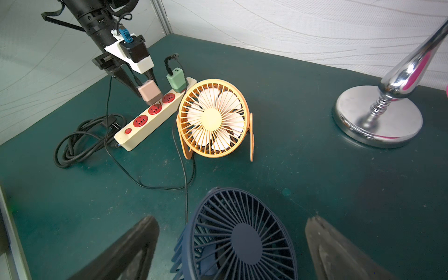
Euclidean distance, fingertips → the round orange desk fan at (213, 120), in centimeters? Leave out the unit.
21.5

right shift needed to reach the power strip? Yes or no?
no

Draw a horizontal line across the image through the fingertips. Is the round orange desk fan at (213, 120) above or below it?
above

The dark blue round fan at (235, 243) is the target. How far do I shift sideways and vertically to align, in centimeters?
0.7 to the right, 7.8 down

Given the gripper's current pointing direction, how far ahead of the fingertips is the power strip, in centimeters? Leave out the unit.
29.9

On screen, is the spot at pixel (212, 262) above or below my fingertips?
below

